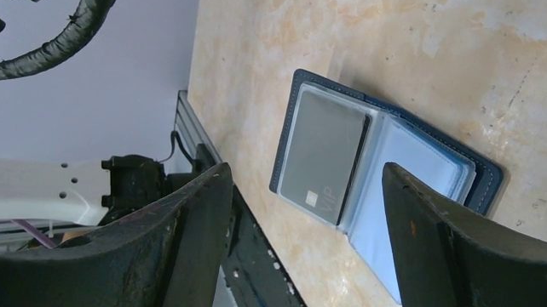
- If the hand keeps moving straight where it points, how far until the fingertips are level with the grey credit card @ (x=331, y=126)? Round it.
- 3 in
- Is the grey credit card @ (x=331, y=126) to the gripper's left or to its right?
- right
